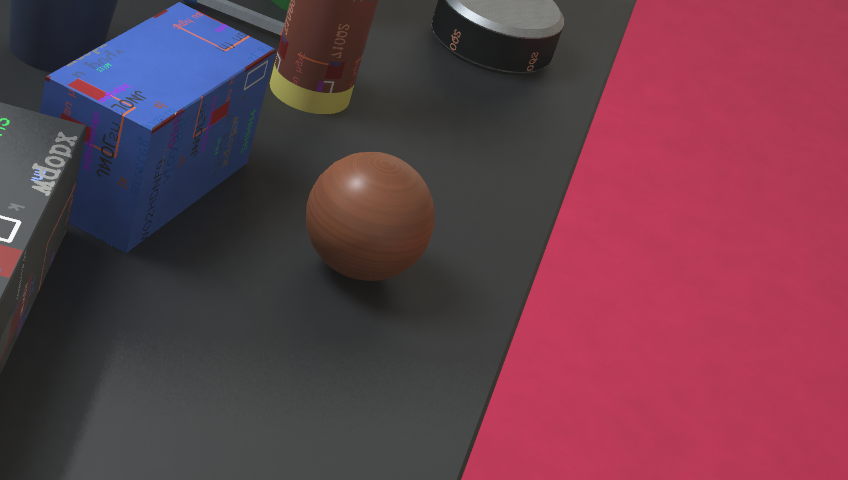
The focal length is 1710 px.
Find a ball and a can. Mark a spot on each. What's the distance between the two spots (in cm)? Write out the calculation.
Ball: pixel (370, 216), depth ~ 85.4 cm
Can: pixel (500, 33), depth ~ 111.0 cm
Gap in the image plane ~ 14.4 cm
Depth gap = 111.0 - 85.4 = 25.6 cm
Distance = sqrt(gap in the image plane**2 + depth gap**2) = sqrt(14.4**2 + 25.6**2) = 29.4 cm
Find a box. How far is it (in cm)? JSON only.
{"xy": [158, 119], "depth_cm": 82.9}
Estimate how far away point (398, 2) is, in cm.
117.7
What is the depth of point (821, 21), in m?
3.472
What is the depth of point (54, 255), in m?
0.841
